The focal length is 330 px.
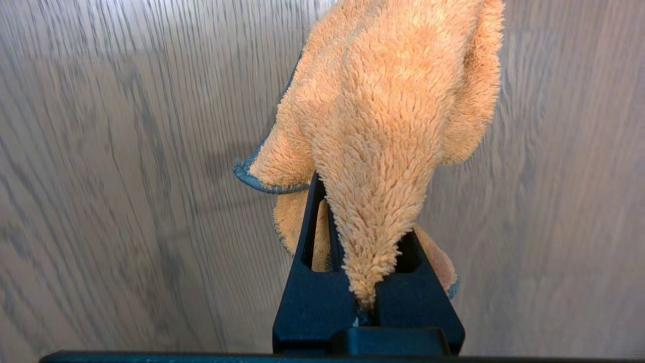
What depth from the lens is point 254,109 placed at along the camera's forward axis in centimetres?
29.0

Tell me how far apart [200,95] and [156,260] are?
0.18 meters

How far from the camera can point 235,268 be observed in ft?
1.14

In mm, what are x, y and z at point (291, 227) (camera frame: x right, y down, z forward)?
(-14, 18, 134)

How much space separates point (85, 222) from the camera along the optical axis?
322 millimetres

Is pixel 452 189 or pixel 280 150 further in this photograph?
pixel 452 189

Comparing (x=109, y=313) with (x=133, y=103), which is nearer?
(x=133, y=103)

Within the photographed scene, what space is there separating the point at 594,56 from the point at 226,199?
37.1 cm

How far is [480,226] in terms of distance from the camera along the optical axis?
1.083ft

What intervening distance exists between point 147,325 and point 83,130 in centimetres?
22.8

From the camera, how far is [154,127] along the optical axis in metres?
0.29

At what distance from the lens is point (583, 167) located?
1.071ft

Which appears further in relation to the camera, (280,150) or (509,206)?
(509,206)

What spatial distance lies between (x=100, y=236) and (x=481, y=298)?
0.42 meters

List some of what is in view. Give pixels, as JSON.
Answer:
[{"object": "fuzzy orange-tan cloth", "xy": [383, 111]}]

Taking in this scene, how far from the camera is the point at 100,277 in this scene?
1.128 feet

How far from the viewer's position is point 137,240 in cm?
33.3

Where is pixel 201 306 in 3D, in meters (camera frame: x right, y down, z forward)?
(-0.141, 0.140, 0.363)
